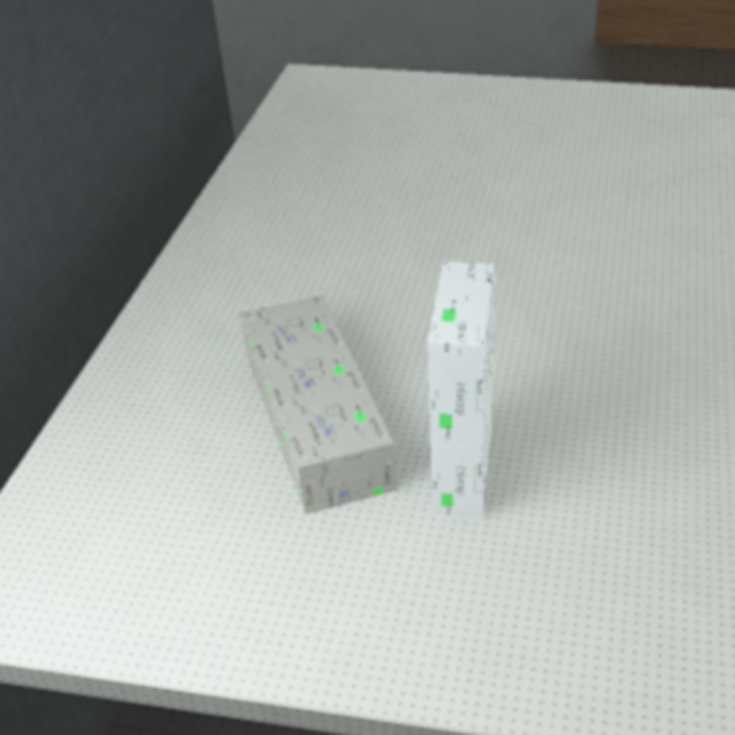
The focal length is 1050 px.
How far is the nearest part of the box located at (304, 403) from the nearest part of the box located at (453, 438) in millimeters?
34
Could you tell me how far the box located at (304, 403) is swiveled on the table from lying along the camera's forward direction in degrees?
14
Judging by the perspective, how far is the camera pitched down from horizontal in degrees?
39
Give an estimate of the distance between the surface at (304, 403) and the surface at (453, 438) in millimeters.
158
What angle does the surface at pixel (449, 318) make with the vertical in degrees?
90
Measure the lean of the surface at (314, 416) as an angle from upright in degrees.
90
